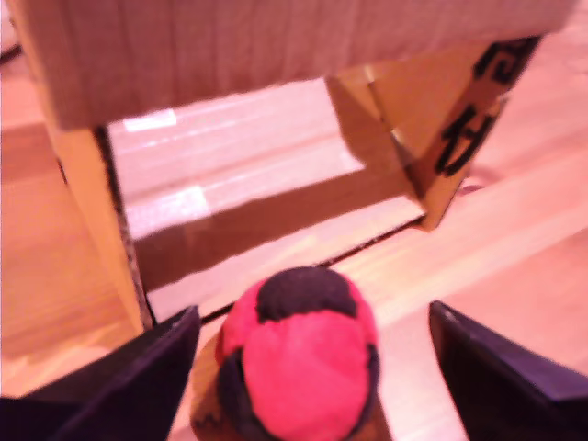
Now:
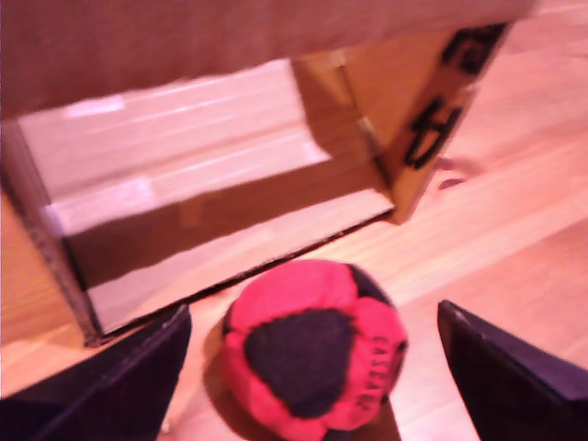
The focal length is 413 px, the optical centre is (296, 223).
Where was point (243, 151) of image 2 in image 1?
[285, 161]
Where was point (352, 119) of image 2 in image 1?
[383, 131]
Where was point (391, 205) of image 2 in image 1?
[422, 212]
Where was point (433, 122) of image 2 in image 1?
[464, 131]
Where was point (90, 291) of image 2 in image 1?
[149, 295]
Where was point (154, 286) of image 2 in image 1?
[209, 289]
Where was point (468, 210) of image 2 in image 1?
[493, 216]
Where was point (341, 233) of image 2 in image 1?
[376, 239]
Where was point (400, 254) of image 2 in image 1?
[434, 258]
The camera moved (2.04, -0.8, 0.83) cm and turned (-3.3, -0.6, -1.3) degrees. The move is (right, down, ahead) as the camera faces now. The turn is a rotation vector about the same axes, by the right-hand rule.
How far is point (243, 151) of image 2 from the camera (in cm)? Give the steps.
In image 1: (285, 161)
Lens distortion: small
Without the rotation = (285, 161) rotated by (3.3, 0.6, 1.3) degrees = (291, 136)
Parallax in x = 291 − 243 = 48 px
Pixels from centre = 291 − 296 = -5 px
Depth = (focal length × move right − pixels from centre × move ahead) ÷ parallax = (413 × 2.04 − (-5) × 0.83) ÷ 48 = (842.52 − (-4.15)) ÷ 48 = 846.67 ÷ 48 = 17.6 cm
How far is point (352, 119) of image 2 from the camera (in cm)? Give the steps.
In image 1: (383, 131)
Lens distortion: small
Without the rotation = (383, 131) rotated by (3.3, 0.6, 1.3) degrees = (391, 108)
Parallax in x = 391 − 352 = 39 px
Pixels from centre = 391 − 296 = 95 px
Depth = (focal length × move right − pixels from centre × move ahead) ÷ parallax = (413 × 2.04 − 95 × 0.83) ÷ 39 = (842.52 − 78.85) ÷ 39 = 763.67 ÷ 39 = 19.6 cm
